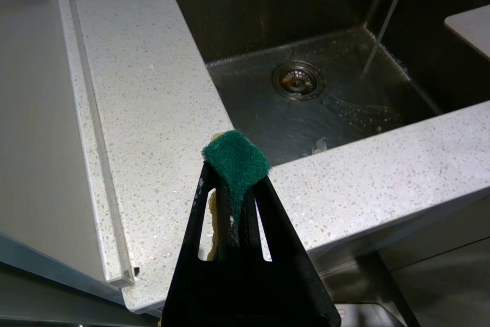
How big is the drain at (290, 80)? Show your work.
True size: about 11.8 cm
Edges: (272, 80), (323, 80)
Size in the image = 323 - 272 = 51 px
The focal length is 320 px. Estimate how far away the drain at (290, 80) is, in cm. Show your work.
Depth = focal length * true size / size in the image = 320 * 11.8 / 51 = 74.0 cm
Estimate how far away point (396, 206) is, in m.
0.324
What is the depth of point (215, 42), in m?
0.693
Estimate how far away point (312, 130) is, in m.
0.651
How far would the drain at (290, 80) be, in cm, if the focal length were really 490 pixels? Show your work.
Depth = focal length * true size / size in the image = 490 * 11.8 / 51 = 113.4 cm
